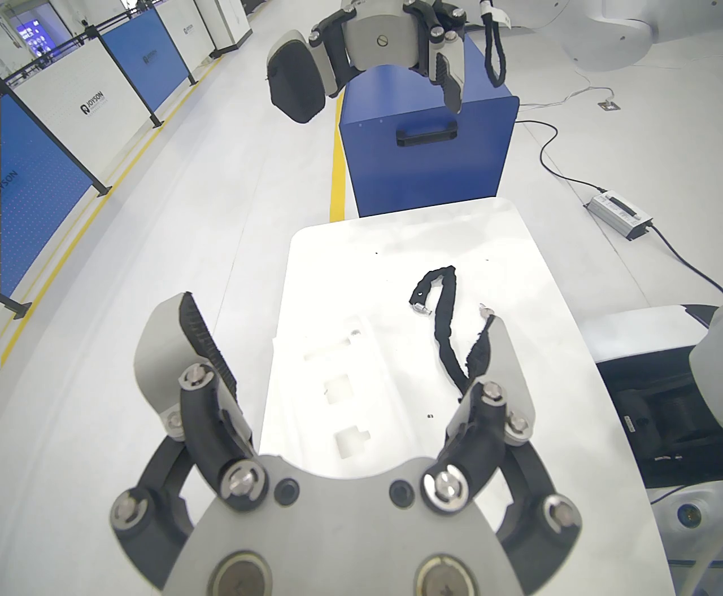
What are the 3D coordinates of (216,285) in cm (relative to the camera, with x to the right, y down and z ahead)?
(-77.2, -10.3, 159.6)

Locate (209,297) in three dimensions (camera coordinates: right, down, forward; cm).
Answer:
(-79.1, -3.2, 155.3)

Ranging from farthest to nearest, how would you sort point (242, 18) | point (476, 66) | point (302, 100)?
point (242, 18)
point (476, 66)
point (302, 100)

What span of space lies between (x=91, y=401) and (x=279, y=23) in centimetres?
661.3

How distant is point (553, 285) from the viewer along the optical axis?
53.5cm

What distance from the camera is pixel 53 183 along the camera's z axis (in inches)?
96.40

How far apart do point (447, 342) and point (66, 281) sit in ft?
9.35

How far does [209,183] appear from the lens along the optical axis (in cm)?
227.7

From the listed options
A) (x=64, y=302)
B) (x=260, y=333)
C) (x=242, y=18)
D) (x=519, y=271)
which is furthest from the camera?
(x=242, y=18)

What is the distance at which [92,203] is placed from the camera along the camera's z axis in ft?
8.81

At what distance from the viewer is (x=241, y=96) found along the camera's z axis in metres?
3.30

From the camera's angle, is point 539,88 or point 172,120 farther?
point 172,120

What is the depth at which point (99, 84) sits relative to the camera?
281.1 centimetres

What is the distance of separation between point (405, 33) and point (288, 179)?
205.2cm

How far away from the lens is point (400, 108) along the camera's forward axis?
2.074 feet

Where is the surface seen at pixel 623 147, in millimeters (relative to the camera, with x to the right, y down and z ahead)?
(1741, -977, 1538)

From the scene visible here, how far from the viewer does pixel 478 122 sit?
60.8 cm

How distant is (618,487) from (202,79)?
20.405ft

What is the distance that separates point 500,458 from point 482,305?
52.8 cm

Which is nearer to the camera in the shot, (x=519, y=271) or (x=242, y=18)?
(x=519, y=271)

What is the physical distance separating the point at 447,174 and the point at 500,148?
0.14 metres

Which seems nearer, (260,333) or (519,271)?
(519,271)

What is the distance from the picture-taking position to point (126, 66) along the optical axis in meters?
3.11
